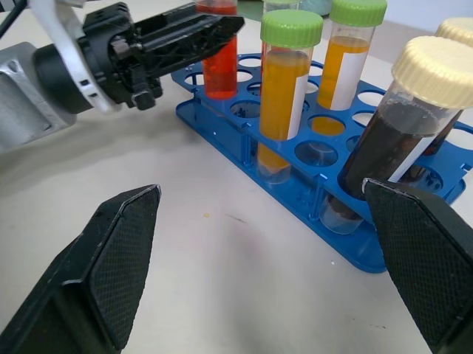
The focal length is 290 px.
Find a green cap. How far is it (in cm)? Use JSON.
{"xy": [286, 29], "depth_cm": 15.0}
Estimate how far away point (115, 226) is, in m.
0.068
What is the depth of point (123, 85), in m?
0.192
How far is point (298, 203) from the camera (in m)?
0.209
